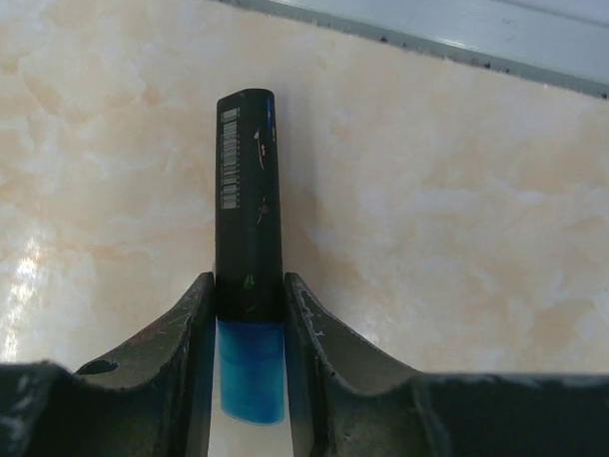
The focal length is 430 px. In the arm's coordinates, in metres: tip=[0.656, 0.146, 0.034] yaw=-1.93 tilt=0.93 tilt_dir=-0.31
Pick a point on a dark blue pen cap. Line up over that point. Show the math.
Dark blue pen cap: pixel (250, 339)
Going straight down, the gripper lands at: (252, 279)
Gap right in the image ≈ 0.001 m
Gap up in the image ≈ -0.017 m
Image right, in the arm's axes = (cos(yaw), sin(yaw)) = (cos(-1.93), sin(-1.93)) = (-0.352, -0.936)
Image up, in the arm's axes = (-sin(yaw), cos(yaw)) = (0.936, -0.352)
Move = gap right * image right + gap up * image up = 0.001 * (-0.352, -0.936) + (-0.017) * (0.936, -0.352) = (-0.016, 0.005) m
Target = tip + move = (0.656, 0.146) + (-0.016, 0.005) = (0.640, 0.151) m
Length of the move = sqrt((-0.016)^2 + 0.005^2) = 0.017 m
Lined up before the move (within 0.02 m)? 0.017 < 0.02, so yes
